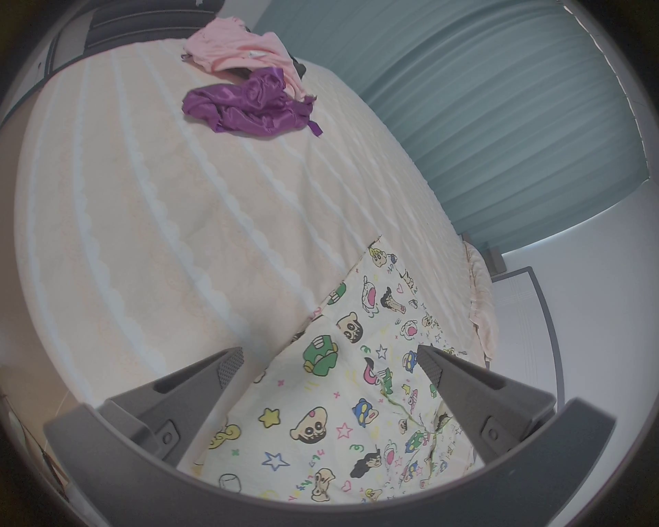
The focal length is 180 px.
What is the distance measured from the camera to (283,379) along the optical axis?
0.520ft

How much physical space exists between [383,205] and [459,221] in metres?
1.395

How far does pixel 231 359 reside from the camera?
0.260 feet

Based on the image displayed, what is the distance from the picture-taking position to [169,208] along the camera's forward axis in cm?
14.1

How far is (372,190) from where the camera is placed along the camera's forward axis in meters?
0.415

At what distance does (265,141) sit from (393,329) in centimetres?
39.2

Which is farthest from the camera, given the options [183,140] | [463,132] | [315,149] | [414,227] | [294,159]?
[463,132]

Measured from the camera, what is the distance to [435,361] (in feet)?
0.230

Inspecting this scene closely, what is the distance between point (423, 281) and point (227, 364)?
46.5 cm

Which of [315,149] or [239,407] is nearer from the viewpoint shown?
[239,407]

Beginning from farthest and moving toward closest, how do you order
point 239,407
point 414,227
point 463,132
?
1. point 463,132
2. point 414,227
3. point 239,407

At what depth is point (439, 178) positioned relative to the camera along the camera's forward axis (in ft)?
3.909

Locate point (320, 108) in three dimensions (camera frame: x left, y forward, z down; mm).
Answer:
(24, 424, -459)

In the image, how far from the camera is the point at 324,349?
188mm

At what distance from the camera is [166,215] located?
0.452ft

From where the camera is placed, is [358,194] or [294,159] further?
[358,194]

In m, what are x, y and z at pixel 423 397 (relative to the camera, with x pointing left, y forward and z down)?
(-0.194, 0.283, 0.275)

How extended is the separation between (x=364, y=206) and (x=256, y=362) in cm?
33.7

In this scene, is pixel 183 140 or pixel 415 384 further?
pixel 415 384

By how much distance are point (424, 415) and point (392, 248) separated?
14.46 inches

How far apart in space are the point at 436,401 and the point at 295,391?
13.93 inches

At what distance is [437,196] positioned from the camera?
1289 millimetres

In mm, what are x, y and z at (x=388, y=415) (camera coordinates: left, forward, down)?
(-94, 217, 239)
